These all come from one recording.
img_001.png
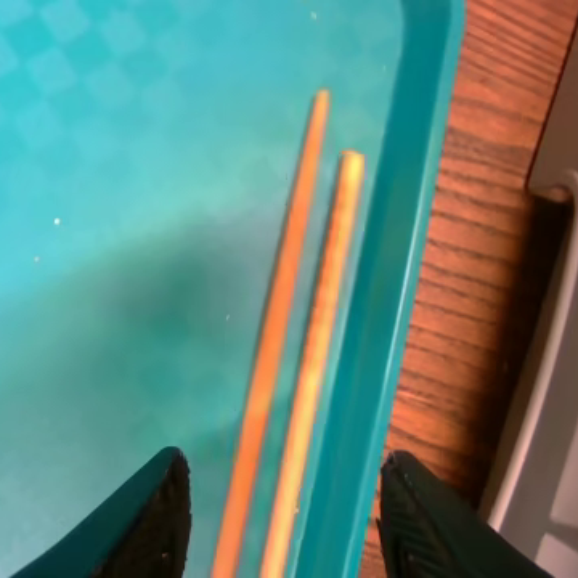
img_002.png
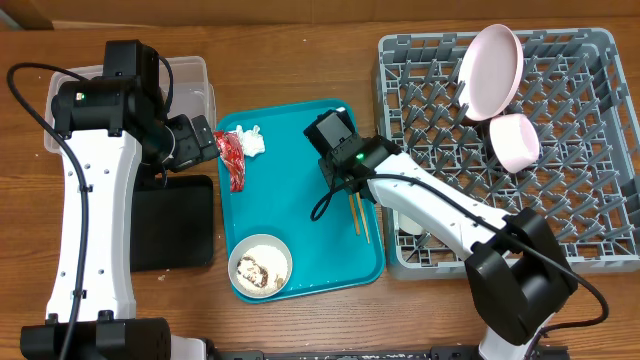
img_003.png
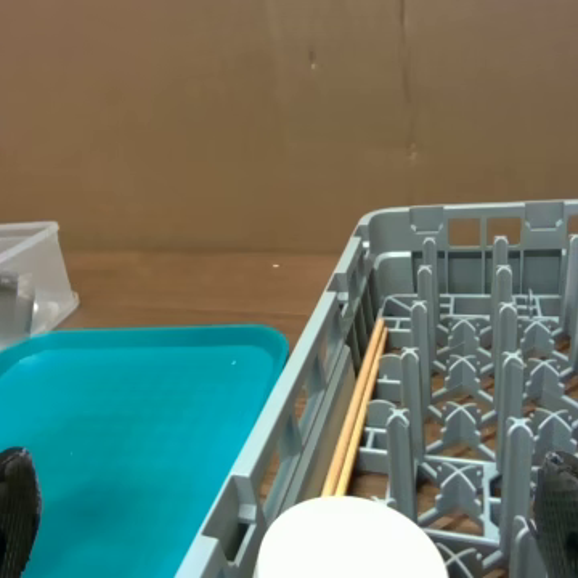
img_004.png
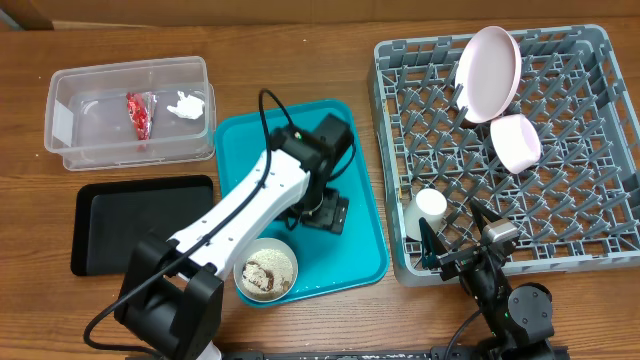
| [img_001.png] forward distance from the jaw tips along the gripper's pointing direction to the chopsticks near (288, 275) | 90 millimeters |
